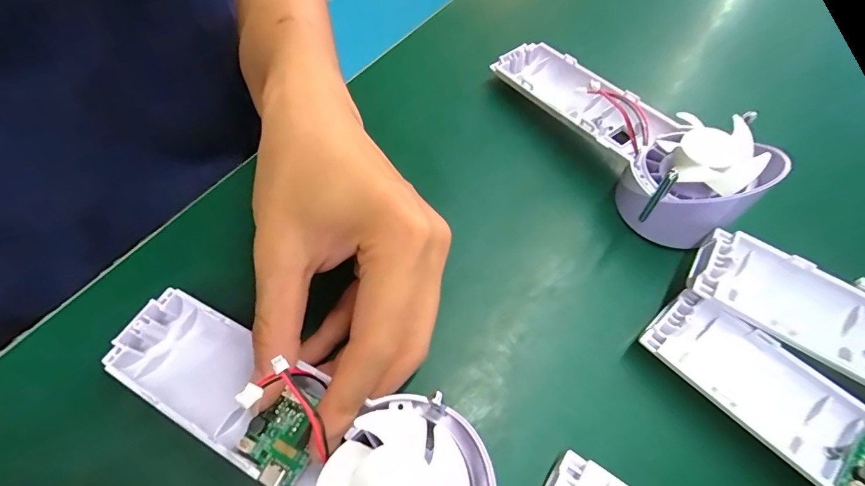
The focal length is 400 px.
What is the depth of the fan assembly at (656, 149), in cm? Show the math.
Edge pixels: (517, 46), (695, 248)
Real size: about 16.1 cm
Size in pixels = sqrt((695 - 517)^2 + (248 - 46)^2) = 269 px
Depth = focal length * real size / size in pixels = 400 * 16.1 / 269 = 23.9 cm
